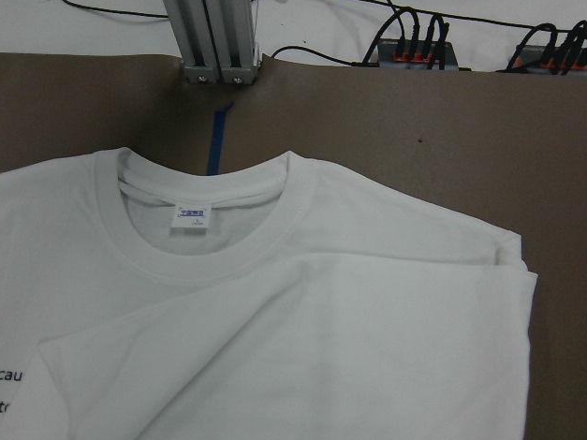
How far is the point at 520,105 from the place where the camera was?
40.6 centimetres

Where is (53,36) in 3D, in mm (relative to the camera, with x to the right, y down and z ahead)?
(-312, -240, 563)

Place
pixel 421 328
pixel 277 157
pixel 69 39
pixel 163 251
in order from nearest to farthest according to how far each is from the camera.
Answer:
pixel 421 328, pixel 163 251, pixel 277 157, pixel 69 39

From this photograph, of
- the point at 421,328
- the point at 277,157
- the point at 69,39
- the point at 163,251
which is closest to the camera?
the point at 421,328

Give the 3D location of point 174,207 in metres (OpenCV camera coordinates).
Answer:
(-0.102, -0.011, 0.372)

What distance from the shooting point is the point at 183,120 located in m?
0.401

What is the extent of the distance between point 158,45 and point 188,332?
0.396 metres

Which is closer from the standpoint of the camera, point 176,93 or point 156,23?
point 176,93

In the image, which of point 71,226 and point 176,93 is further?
point 176,93

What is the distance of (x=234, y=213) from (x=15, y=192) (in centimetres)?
19.2

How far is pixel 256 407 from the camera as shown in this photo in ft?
1.045

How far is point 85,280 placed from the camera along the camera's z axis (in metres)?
0.352

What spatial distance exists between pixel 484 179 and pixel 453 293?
11.0cm

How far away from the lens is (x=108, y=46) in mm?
558

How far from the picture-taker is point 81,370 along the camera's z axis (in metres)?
0.328

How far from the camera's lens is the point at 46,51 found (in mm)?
554

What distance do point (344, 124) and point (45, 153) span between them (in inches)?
10.71

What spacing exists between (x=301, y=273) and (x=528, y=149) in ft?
0.775

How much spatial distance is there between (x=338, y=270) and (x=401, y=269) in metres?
0.051

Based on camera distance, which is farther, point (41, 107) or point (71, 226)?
point (41, 107)

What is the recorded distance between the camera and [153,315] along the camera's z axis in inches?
13.46

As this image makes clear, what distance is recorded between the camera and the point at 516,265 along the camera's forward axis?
1.134 ft

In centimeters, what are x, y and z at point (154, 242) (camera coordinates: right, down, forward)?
(-11.6, 1.9, 36.3)
